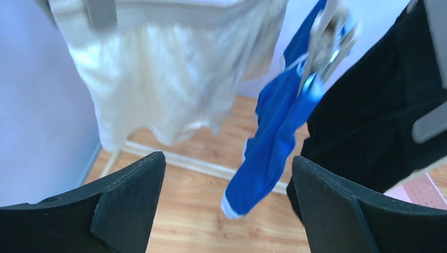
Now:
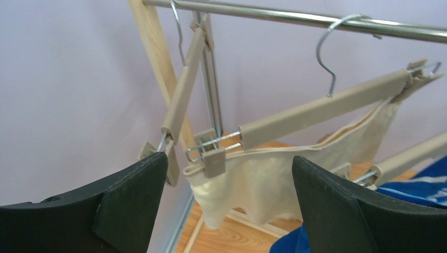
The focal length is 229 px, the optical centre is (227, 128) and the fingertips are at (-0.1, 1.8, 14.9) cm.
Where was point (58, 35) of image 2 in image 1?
out of view
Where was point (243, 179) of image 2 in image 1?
[144, 63]
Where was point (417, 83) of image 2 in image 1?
out of view
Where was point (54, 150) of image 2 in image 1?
out of view
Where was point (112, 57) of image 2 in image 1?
out of view
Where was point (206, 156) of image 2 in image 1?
out of view
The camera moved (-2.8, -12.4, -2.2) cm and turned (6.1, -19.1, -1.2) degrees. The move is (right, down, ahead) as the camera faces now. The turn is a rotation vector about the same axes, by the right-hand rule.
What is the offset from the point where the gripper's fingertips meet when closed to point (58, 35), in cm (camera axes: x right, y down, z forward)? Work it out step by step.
Same point in image 1: out of view, so can't triangulate
Depth by eye: about 23.7 cm
Right of the camera: about -17.8 cm
Down from the camera: about -9.8 cm
From the fingertips = (right, down, depth) - fingertips = (-17.8, -9.8, 23.7) - (-0.1, 1.8, 14.9) = (-17.7, -11.6, 8.8) cm
If I closed now, would that point be between the fingertips? no
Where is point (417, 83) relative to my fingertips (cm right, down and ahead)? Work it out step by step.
Same point in image 1: out of view, so can't triangulate
Depth by eye: about 23.7 cm
Right of the camera: about 20.1 cm
Down from the camera: about -4.8 cm
From the fingertips = (right, down, depth) - fingertips = (20.1, -4.8, 23.7) - (-0.1, 1.8, 14.9) = (20.2, -6.6, 8.8) cm
If I closed now, would that point be between the fingertips? no
